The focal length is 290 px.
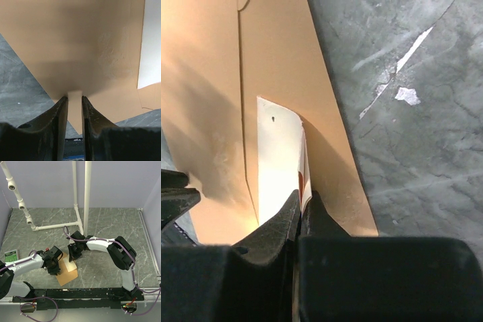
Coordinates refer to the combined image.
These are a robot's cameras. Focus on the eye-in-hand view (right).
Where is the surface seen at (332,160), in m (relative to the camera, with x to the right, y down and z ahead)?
(0.005, 0.000, 0.137)

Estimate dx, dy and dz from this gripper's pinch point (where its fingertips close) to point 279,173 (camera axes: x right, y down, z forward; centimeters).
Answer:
(-1.6, -1.1, 1.2)

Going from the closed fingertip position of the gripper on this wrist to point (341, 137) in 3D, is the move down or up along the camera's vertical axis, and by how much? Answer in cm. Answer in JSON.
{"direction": "up", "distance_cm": 2.8}

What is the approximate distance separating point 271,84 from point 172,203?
118 millimetres

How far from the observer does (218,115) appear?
0.167 m

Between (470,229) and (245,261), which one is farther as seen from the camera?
(470,229)

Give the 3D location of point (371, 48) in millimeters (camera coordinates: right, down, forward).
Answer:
(18, -40, 104)

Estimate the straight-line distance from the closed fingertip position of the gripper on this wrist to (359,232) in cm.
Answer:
3.3

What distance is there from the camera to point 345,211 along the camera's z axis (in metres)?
0.149

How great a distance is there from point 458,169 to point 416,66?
0.041 meters

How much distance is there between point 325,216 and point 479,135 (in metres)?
0.059

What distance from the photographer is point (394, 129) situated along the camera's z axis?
114mm

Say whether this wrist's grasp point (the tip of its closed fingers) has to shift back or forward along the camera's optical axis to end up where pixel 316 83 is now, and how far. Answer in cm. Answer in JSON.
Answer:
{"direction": "back", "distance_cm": 2.8}

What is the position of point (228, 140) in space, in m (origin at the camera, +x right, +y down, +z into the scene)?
(-0.056, -0.012, 0.173)

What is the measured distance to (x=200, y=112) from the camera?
175 millimetres

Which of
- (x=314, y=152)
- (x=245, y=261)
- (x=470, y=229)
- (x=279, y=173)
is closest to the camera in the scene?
(x=245, y=261)

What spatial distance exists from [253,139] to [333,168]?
0.050 meters

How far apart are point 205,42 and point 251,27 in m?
0.034

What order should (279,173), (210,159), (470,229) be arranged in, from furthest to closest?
(210,159) > (279,173) > (470,229)

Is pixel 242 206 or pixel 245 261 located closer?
pixel 245 261

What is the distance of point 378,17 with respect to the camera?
0.320 ft

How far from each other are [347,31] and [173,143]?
0.539 feet

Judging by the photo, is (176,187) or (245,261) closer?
(245,261)

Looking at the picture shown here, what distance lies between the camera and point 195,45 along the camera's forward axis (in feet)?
0.488

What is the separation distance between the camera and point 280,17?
11.6cm

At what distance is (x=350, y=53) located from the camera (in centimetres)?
10.9

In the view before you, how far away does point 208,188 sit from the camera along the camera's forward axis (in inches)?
8.48
